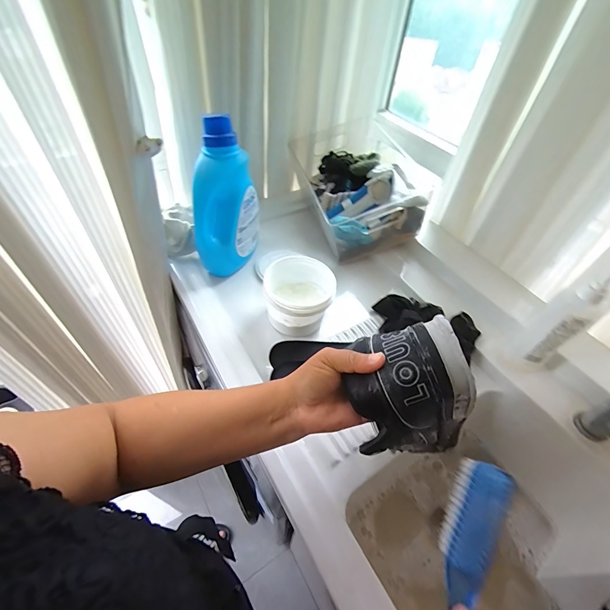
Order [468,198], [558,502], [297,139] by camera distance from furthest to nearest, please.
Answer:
[297,139]
[468,198]
[558,502]

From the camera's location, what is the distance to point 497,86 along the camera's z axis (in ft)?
1.82

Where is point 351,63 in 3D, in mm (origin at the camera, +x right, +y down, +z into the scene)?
(105, -548, 738)

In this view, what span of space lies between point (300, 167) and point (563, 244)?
620mm

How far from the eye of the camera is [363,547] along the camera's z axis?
0.53 m

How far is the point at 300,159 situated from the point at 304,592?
1.29 m

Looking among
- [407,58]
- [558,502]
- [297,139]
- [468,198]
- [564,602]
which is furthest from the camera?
[407,58]

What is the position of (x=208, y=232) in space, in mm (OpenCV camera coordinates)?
(-182, -136, 611)

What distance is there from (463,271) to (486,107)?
0.35m

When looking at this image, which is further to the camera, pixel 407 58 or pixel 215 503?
pixel 215 503

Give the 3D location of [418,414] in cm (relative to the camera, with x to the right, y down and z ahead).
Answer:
(10.3, 9.9, 29.4)

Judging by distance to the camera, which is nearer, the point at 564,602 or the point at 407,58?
the point at 564,602

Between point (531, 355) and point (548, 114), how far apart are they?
39.1cm

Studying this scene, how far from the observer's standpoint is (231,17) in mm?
539

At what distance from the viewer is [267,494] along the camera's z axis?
60.7 centimetres

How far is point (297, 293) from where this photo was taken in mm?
629

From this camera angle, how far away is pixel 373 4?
2.221ft

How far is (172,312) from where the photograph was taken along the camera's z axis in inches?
31.17

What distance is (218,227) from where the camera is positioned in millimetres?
611

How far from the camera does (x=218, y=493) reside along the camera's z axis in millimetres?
1141

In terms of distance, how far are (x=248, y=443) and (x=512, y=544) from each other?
0.53m

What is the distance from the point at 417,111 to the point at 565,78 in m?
0.67

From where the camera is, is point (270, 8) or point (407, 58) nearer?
point (270, 8)
